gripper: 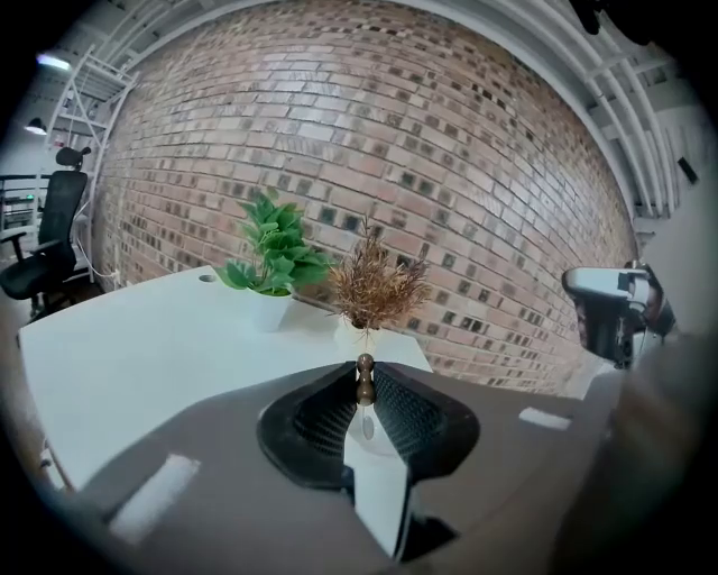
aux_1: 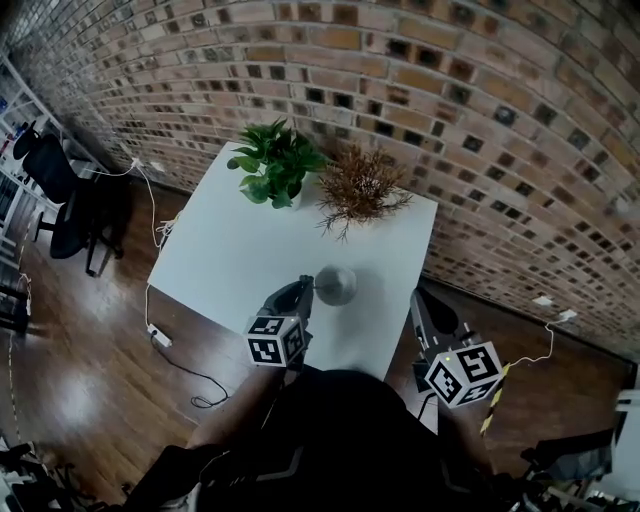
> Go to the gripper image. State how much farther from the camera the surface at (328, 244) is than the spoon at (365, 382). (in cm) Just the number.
39.8
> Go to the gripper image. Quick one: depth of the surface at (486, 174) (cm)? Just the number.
44.2
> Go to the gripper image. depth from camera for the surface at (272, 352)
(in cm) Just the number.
29.3
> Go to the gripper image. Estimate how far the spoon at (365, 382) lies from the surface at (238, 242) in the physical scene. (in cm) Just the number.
60.7
